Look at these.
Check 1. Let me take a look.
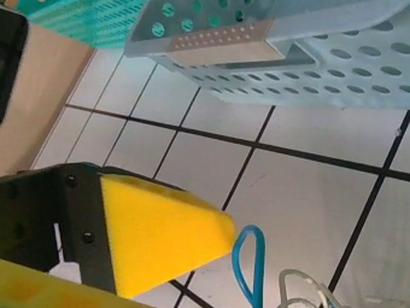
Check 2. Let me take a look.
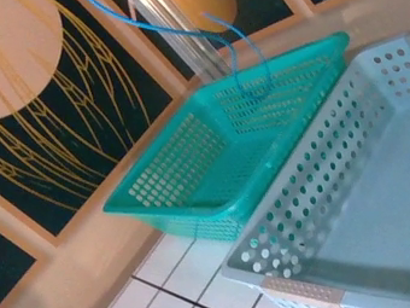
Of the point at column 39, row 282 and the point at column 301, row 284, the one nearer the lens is the point at column 301, row 284.
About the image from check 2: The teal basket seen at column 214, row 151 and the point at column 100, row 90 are 21.0 cm apart.
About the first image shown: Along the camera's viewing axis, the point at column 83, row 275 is 21.5 cm out.
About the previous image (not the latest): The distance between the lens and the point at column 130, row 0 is 36.6 cm.
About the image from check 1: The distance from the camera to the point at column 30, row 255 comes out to 18.9 cm.
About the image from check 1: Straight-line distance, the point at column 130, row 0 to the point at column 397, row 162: 23.9 cm.
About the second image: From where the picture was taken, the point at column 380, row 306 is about 25.2 cm away.
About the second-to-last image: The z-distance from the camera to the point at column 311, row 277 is 22.1 cm.
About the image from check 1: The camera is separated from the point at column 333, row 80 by 22.2 cm.
